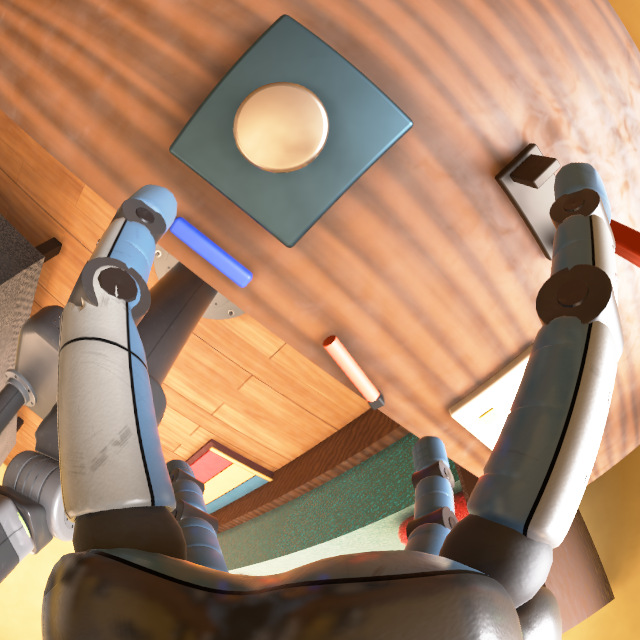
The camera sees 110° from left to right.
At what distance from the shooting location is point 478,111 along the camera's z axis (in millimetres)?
246

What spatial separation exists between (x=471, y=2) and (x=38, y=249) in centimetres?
158.5

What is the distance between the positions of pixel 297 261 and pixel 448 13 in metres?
0.29

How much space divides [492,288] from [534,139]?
17.2 centimetres

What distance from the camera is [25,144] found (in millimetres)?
916

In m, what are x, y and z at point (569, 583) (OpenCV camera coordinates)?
(0.753, 0.795, 0.573)

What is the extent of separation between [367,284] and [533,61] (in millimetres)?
302

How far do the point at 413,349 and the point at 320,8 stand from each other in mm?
373

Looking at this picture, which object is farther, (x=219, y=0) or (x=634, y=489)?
(x=634, y=489)

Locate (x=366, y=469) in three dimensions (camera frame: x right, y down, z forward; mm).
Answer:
(214, 690, 1422)

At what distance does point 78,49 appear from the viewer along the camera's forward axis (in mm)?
201

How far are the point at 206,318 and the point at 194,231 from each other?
110.9cm

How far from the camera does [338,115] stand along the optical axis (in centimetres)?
22.0

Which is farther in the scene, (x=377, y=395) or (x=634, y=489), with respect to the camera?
(x=634, y=489)

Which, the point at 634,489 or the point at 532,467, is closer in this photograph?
the point at 532,467

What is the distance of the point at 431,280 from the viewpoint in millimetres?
336

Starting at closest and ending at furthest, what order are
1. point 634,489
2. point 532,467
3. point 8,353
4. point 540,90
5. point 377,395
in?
point 532,467 < point 540,90 < point 377,395 < point 8,353 < point 634,489

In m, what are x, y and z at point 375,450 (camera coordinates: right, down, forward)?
(0.254, 0.597, 1.432)

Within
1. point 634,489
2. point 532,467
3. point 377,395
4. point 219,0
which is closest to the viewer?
point 532,467

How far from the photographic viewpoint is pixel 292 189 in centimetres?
25.0

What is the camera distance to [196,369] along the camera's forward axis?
1.49 meters

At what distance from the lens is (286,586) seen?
0.086ft

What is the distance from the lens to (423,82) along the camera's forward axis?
237mm
